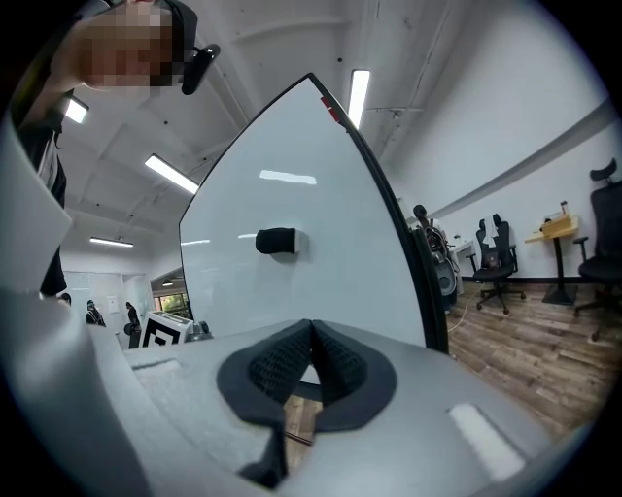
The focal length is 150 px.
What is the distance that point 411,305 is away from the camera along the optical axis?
0.701 feet

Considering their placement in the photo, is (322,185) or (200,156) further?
(200,156)

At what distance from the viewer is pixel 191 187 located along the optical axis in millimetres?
1887

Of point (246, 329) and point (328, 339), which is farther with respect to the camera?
point (246, 329)

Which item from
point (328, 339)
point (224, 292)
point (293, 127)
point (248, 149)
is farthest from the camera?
point (224, 292)

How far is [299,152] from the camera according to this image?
32.3 cm

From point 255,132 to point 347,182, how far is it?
0.411 meters

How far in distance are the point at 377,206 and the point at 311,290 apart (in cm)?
21.5

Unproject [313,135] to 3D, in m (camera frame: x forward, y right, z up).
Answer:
(0.304, 0.003, 0.272)

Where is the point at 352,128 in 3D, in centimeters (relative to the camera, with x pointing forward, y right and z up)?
(25.6, 8.5, 25.4)

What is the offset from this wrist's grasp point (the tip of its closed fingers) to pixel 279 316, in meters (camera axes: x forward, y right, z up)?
(0.249, -0.078, -0.127)

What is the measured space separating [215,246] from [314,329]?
23.01 inches

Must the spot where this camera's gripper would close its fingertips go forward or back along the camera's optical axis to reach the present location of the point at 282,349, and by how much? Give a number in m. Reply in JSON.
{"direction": "back", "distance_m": 0.033}

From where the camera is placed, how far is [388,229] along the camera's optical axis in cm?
23.5

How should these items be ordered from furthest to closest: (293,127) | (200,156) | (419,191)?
(419,191) → (200,156) → (293,127)

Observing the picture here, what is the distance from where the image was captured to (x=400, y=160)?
284.1cm

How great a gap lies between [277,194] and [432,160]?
128.20 inches

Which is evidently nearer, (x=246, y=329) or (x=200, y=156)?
(x=246, y=329)

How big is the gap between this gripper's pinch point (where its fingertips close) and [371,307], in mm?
192

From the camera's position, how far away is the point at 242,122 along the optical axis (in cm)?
176.3

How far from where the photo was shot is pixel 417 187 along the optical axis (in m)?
2.641

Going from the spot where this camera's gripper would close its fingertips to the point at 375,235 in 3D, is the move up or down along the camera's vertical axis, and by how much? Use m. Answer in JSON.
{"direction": "up", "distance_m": 0.075}

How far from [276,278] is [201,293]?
57.3 centimetres

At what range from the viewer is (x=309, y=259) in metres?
0.312

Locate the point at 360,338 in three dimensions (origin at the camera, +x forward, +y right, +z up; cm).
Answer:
(7.6, 2.8, -5.3)

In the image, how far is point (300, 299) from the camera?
0.323 meters

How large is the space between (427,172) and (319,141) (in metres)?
3.250
